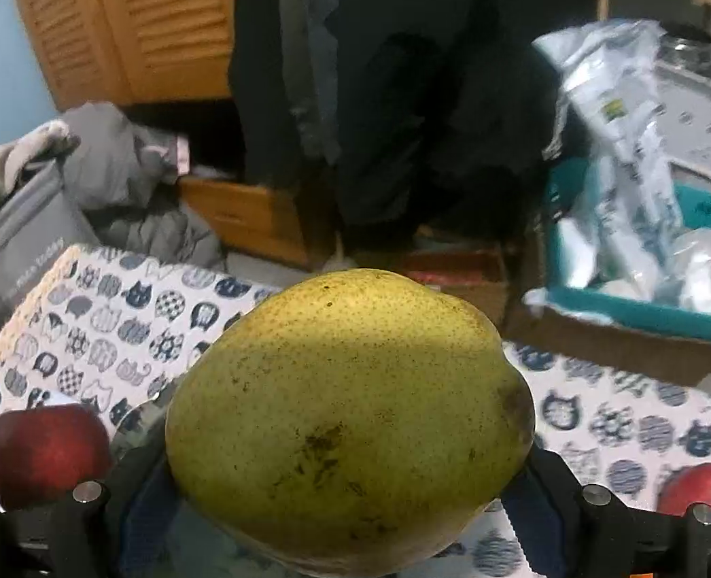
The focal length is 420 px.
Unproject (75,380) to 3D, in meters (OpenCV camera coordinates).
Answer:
(-0.316, 0.102, 0.390)

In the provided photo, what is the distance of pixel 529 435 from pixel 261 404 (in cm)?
5.7

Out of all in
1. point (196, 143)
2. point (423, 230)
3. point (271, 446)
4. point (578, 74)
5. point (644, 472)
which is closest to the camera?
point (271, 446)

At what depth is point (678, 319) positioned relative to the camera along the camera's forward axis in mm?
391

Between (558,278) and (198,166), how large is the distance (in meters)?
0.833

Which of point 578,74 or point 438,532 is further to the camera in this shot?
point 578,74

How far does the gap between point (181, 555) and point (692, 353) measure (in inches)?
24.35

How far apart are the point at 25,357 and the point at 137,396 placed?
0.195 metres

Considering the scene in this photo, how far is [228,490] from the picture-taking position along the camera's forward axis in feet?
0.228

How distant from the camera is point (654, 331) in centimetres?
41.3

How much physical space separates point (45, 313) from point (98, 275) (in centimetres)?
9.4

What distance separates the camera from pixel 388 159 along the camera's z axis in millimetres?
523

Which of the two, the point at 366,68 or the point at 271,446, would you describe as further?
the point at 366,68

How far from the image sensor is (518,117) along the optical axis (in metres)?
0.478

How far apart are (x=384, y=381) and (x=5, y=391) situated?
1.753ft

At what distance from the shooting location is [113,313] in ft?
1.428

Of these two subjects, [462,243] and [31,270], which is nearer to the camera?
[31,270]

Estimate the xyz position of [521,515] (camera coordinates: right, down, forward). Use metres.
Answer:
(0.039, 0.052, 0.082)

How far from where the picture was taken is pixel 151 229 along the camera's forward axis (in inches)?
32.81

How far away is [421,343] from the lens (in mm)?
77

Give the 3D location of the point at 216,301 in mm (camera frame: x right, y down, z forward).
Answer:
(-146, 13, 425)

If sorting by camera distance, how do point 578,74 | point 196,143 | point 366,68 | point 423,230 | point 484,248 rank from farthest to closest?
point 196,143 > point 423,230 > point 484,248 > point 366,68 > point 578,74

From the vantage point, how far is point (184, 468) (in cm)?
7.7
